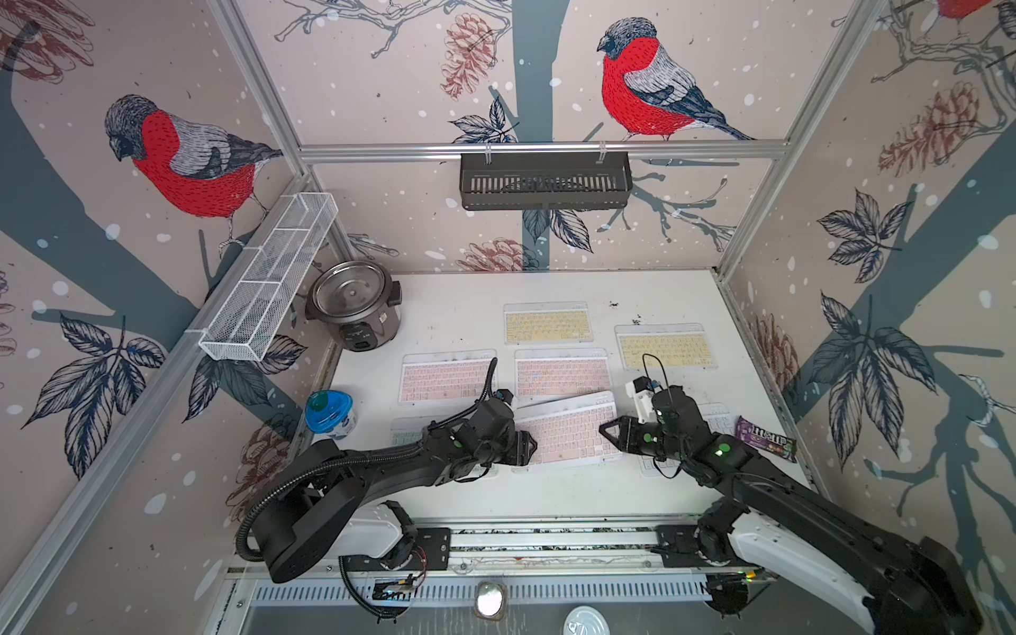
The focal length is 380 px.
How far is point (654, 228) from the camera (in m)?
1.17
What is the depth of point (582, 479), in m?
0.83
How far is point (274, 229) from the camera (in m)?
0.83
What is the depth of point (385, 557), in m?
0.63
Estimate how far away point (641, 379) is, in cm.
76.2
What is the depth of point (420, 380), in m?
0.98
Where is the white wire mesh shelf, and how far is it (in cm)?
(301, 220), 92.6 cm
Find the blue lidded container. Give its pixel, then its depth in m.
(327, 411), 0.839 m
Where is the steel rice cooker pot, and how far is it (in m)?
(363, 310), 0.918 m
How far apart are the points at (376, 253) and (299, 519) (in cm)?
91.8
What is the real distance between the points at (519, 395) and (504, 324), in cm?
22.9
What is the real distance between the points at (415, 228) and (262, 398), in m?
0.60
